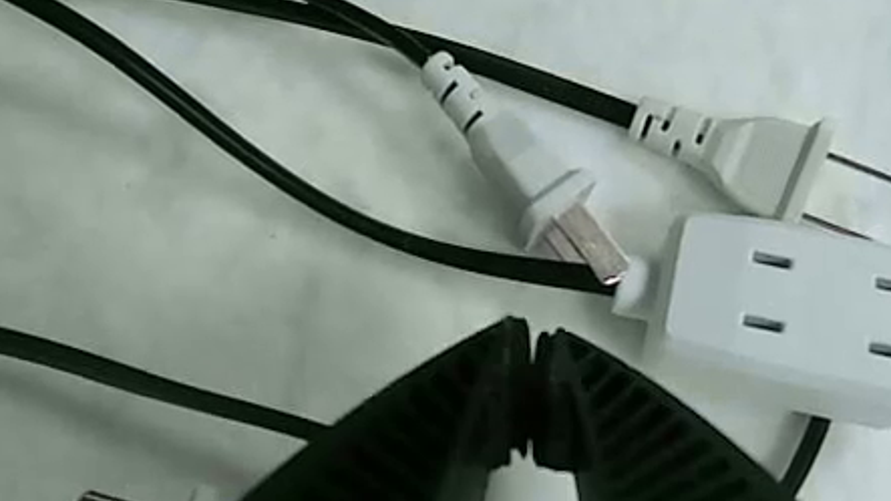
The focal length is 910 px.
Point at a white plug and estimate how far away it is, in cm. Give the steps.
Pixel: (803, 316)
Edges: (759, 392), (795, 225)
Size in pixels = sqrt((795 - 759)**2 + (392 - 225)**2) = 171 px
Actual size ~ 3.1 cm
Depth = focal length * actual size / size in pixels = 910 * 3.1 / 171 = 16.5 cm
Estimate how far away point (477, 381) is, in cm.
11.8
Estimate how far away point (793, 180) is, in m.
0.18
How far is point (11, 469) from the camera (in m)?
0.15
